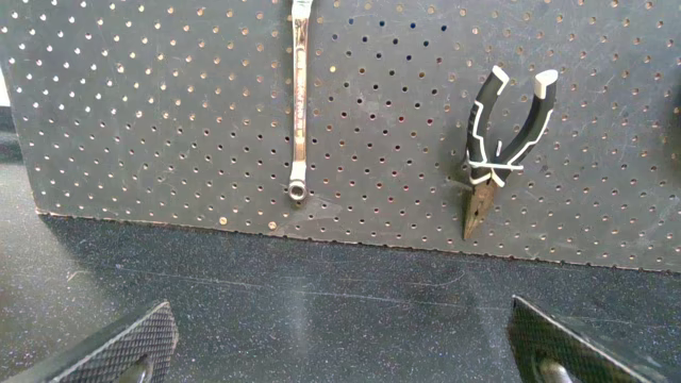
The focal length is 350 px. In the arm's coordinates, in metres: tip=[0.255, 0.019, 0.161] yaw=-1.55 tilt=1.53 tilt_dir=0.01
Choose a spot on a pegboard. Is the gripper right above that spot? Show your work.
Pegboard: pixel (150, 84)
Going straight down, the gripper lands: below the picture
Offset right in the picture ≈ -0.185 m
Offset up in the picture ≈ 0.249 m
Picture right, in the arm's axes = (cos(yaw), sin(yaw)) = (cos(-1.55), sin(-1.55)) = (0.021, -1.000)
Picture up, in the arm's axes = (-sin(yaw), cos(yaw)) = (1.000, 0.021)
Move = offset right * picture right + offset up * picture up = -0.185 * (0.021, -1.000) + 0.249 * (1.000, 0.021) = (0.245, 0.190) m
Goal = tip + move = (0.255, 0.019) + (0.245, 0.190) = (0.500, 0.209) m
Length of the move = sqrt(0.245^2 + 0.190^2) = 0.310 m
Lined up (within 0.02 m)? 0.310 >= 0.02, so no
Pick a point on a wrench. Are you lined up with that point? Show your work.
Wrench: pixel (299, 122)
Going straight down, the gripper lands: below the picture
Offset right in the picture ≈ -0.043 m
Offset up in the picture ≈ 0.235 m
Picture right, in the arm's axes = (cos(yaw), sin(yaw)) = (cos(-1.55), sin(-1.55)) = (0.021, -1.000)
Picture up, in the arm's axes = (-sin(yaw), cos(yaw)) = (1.000, 0.021)
Move = offset right * picture right + offset up * picture up = -0.043 * (0.021, -1.000) + 0.235 * (1.000, 0.021) = (0.234, 0.048) m
Goal = tip + move = (0.255, 0.019) + (0.234, 0.048) = (0.489, 0.067) m
Length of the move = sqrt(0.234^2 + 0.048^2) = 0.239 m
Lined up (within 0.02 m)? 0.239 >= 0.02, so no
